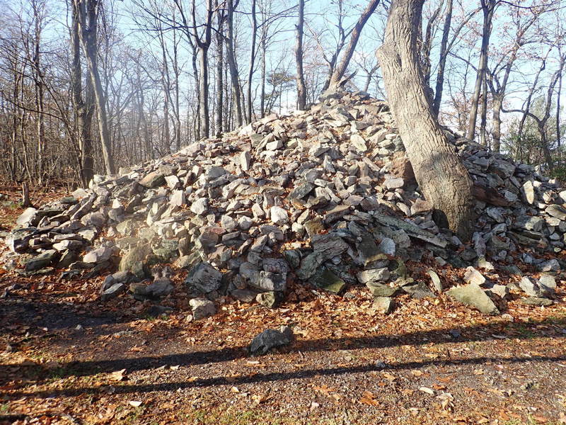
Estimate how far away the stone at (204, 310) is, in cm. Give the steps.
Endpoints: (190, 308), (216, 308)
Physical size ≈ 33.7 cm
Apparent size = 216 - 190 = 26 px
Focal length ≈ 320 px
Distance from the camera = focal length · physical size / apparent size = 320 · 33.7 / 26 = 414.8 cm
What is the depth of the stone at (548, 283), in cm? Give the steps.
Endpoints: (537, 283), (556, 283)
Physical size ≈ 29.1 cm
Apparent size = 556 - 537 = 19 px
Distance from the camera = focal length · physical size / apparent size = 320 · 29.1 / 19 = 490.1 cm
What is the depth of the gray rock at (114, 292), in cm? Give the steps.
Endpoints: (100, 298), (125, 284)
Physical size ≈ 40.0 cm
Apparent size = √((125 - 100)² + (298 - 284)²) = 29 px
Distance from the camera = focal length · physical size / apparent size = 320 · 40.0 / 29 = 441.4 cm
